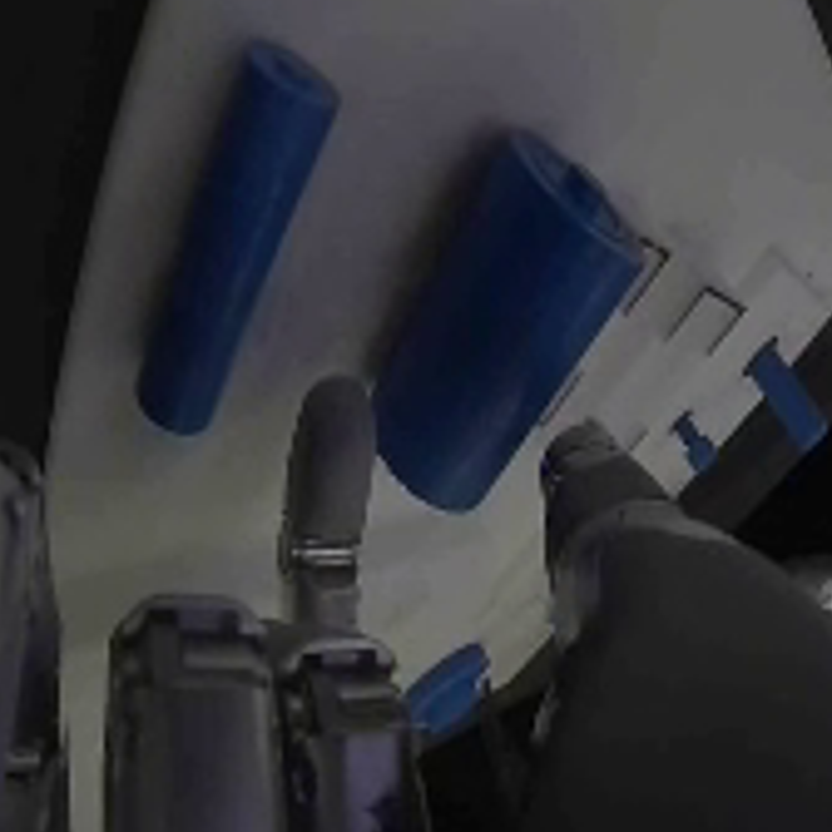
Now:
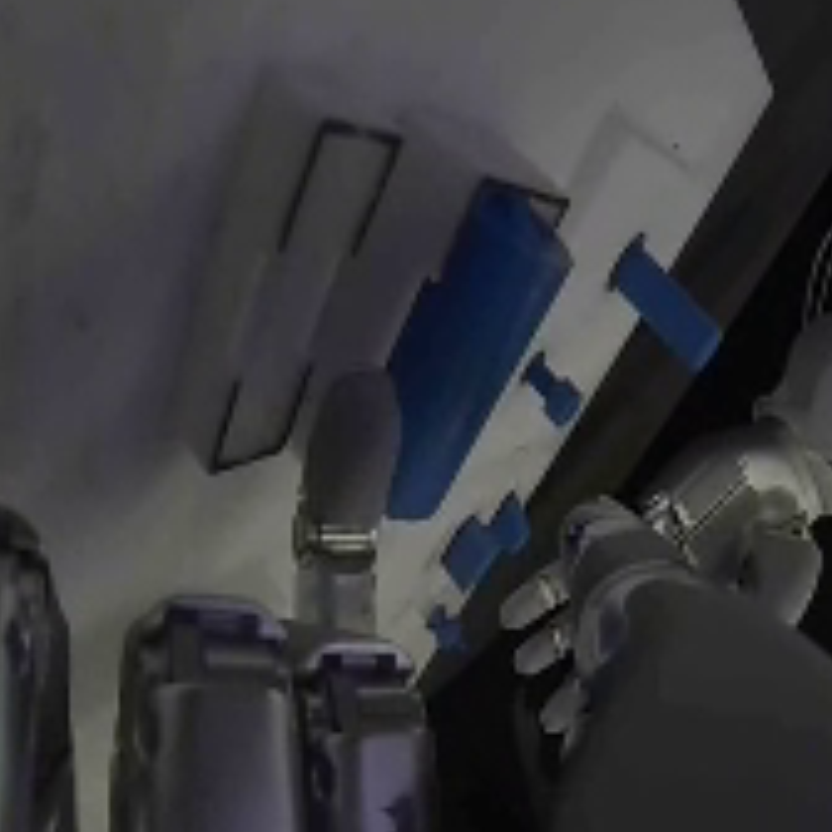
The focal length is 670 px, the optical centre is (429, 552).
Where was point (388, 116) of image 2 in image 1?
[652, 222]
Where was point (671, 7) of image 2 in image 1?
[826, 174]
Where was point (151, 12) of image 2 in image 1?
[571, 138]
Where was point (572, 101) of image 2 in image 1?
[751, 231]
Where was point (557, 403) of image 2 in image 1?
[698, 450]
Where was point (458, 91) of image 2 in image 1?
[691, 215]
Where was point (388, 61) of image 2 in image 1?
[662, 191]
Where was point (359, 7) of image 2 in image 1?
[658, 158]
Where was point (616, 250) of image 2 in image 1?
[755, 343]
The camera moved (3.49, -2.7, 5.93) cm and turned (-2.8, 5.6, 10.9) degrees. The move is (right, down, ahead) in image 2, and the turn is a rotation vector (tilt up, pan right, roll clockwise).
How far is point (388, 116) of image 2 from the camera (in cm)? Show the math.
Same point in image 1: (652, 222)
Lens distortion: too large to triangulate
Depth ≈ 10.4 cm
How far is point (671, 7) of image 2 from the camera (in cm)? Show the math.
Same point in image 1: (826, 174)
Lens distortion: too large to triangulate
Depth ≈ 14.7 cm
